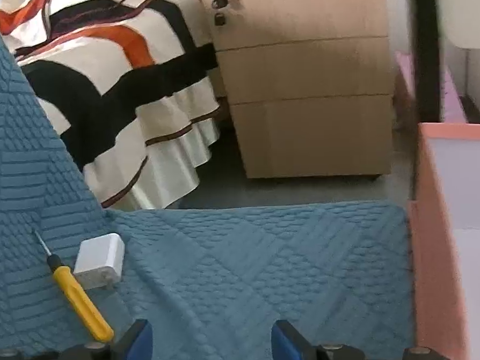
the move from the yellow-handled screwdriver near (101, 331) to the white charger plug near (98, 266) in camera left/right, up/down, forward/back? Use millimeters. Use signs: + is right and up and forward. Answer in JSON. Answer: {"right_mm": -16, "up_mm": 58, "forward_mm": 49}
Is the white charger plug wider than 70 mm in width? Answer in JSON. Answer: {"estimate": false}
